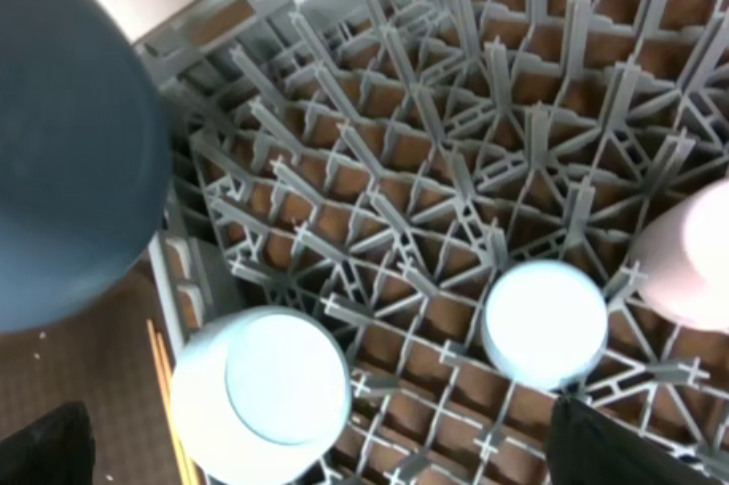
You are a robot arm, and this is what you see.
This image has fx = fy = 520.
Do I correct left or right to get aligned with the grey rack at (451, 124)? Relative to the gripper, the grey rack at (451, 124) is on the right.
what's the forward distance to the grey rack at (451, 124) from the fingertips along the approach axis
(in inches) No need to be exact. Along where the gripper points, the separation between its tips and the grey rack at (451, 124) is 13 inches.
